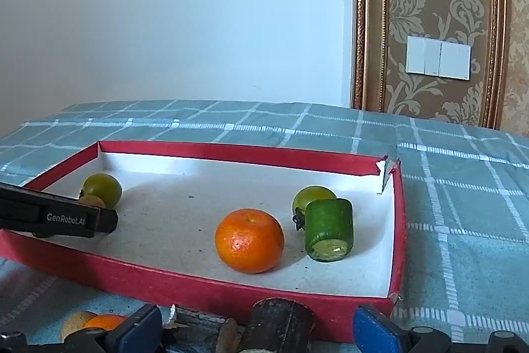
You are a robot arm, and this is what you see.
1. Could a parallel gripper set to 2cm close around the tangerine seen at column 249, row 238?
No.
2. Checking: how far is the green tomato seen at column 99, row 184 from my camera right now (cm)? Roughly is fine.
29cm.
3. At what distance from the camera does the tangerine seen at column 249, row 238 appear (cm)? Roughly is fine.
22cm.
